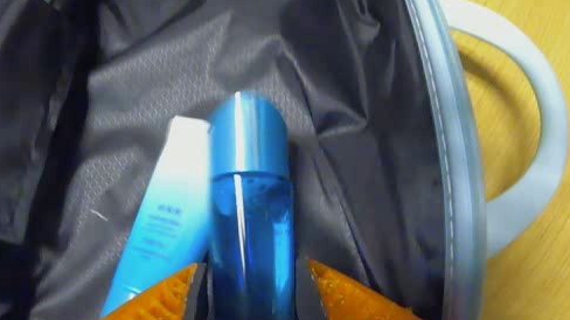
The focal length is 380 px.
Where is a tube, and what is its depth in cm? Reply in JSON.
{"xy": [162, 223], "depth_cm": 15.5}
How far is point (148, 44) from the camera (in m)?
0.249
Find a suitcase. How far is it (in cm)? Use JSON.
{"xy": [431, 67], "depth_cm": 13.6}
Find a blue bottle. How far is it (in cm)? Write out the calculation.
Position in the image: (250, 230)
Edge pixels: (209, 244), (297, 244)
Apparent size = 297 - 209 = 88 px
True size: about 3.2 cm
Distance from the camera = focal length * true size / apparent size = 380 * 3.2 / 88 = 13.8 cm
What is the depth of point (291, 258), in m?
0.129
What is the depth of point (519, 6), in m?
0.242
